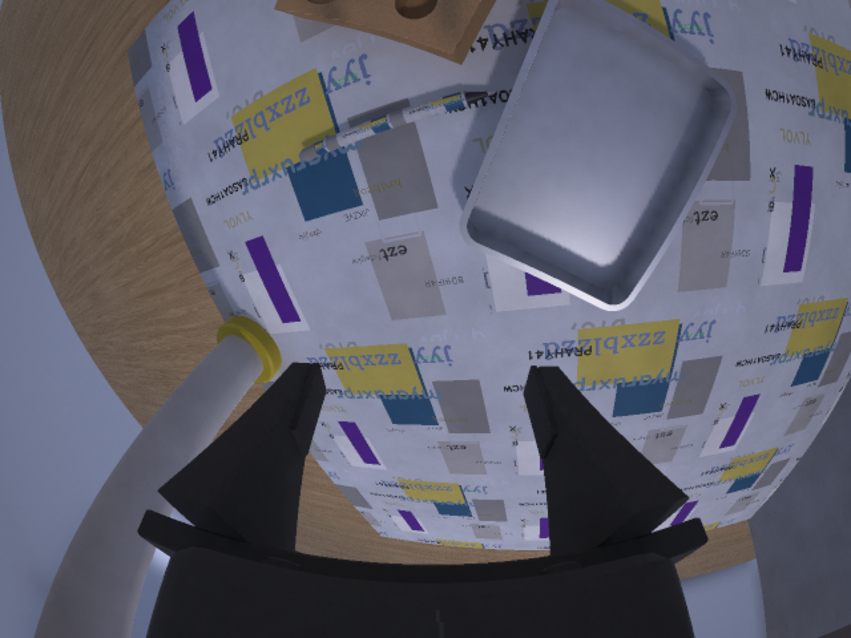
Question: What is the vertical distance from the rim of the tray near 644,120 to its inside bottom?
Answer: About 25 millimetres.

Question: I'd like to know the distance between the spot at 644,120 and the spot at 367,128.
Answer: About 186 millimetres.

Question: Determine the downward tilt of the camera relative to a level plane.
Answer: About 54 deg.

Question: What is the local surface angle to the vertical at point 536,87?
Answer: About 90 deg.

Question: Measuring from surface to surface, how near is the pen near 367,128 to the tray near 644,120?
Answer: About 10 millimetres.

